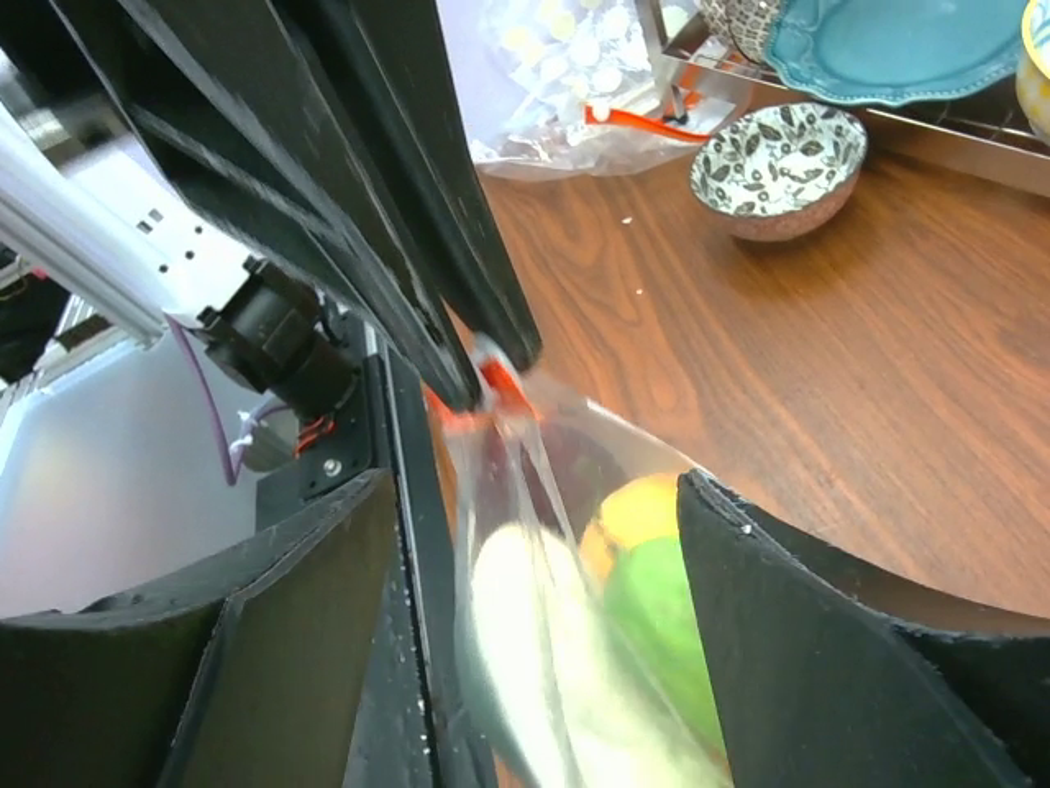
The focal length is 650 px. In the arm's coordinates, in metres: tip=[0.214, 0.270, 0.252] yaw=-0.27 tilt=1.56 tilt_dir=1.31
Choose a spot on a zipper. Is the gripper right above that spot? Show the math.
Zipper: at (502, 388)
Going straight down, the gripper lands at: (532, 481)
Error right in the image ≈ 0.006 m (measured parallel to the ground, though from here the point appears left of the landing spot)
Error up in the image ≈ 0.004 m
Image right, in the arm's axes = (cos(yaw), sin(yaw)) = (cos(-0.27), sin(-0.27)) = (0.964, -0.267)
Image up, in the arm's axes = (-sin(yaw), cos(yaw)) = (0.267, 0.964)
Move = error right · image right + error up · image up = 0.006 · (0.964, -0.267) + 0.004 · (0.267, 0.964) = (0.007, 0.002) m
Goal = tip + move = (0.214, 0.270) + (0.007, 0.002) = (0.221, 0.272) m
Length of the move = √(0.007² + 0.002²) = 0.007 m
Lined up (within 0.02 m)? 0.007 < 0.02, so yes
